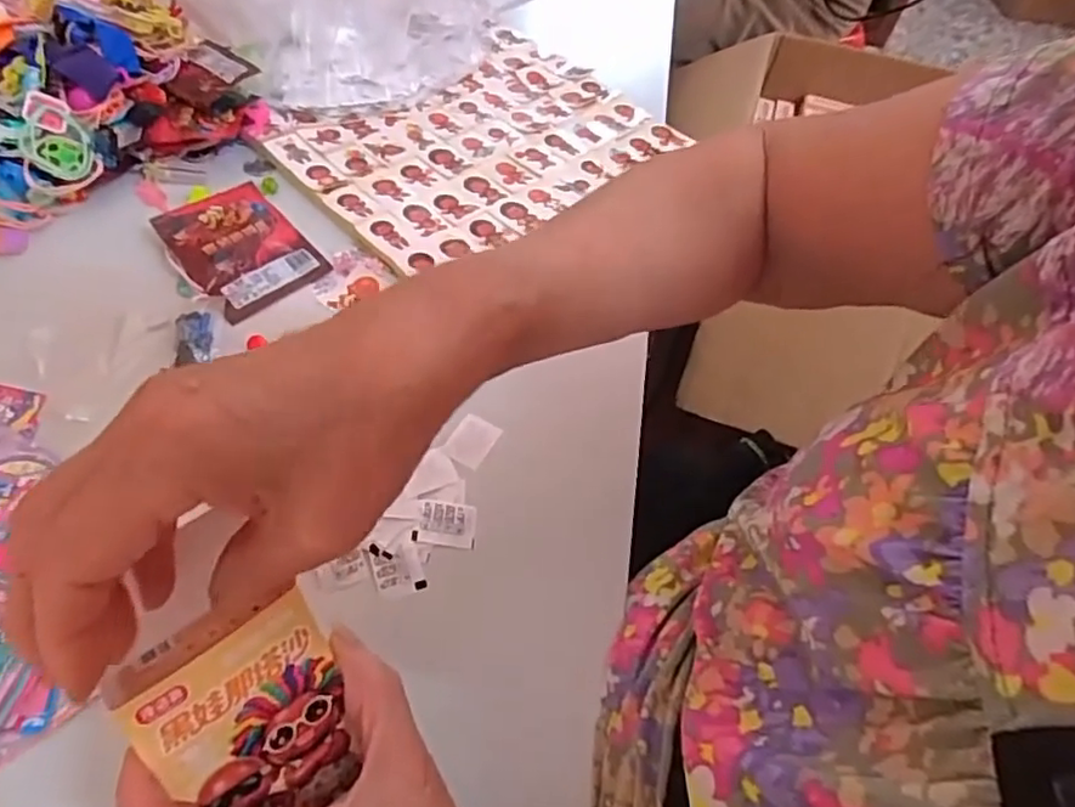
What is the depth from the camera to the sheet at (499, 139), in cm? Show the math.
Opposite edges: (259, 145), (687, 139)
True size across the view ≈ 35.2 cm
Apparent size = √((687 - 259)² + (145 - 139)²) = 428 px
Focal length ≈ 710 px
Depth = focal length × true size / apparent size = 710 × 35.2 / 428 = 58.4 cm
